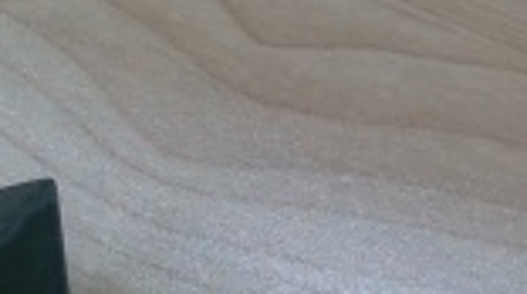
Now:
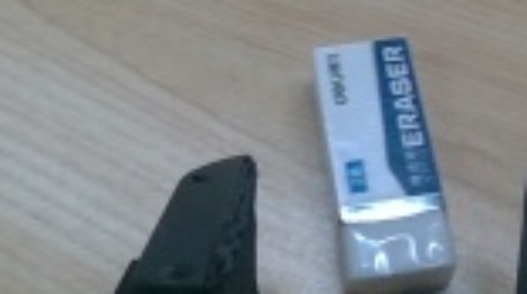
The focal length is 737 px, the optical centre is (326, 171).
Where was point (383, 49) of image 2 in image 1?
out of view
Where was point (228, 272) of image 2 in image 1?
on the gripper
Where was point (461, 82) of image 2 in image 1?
out of view
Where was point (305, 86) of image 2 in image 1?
out of view
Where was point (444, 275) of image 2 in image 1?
out of view
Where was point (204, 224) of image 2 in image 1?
on the gripper
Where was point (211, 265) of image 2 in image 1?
on the gripper
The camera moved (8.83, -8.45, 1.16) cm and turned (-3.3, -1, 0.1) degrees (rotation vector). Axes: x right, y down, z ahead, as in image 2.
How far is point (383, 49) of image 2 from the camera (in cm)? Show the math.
In image 1: out of view, so can't triangulate
Depth by eye: about 12.9 cm
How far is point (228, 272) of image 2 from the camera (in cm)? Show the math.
In image 1: it moves with the camera, so can't triangulate
Depth by eye: about 7.5 cm
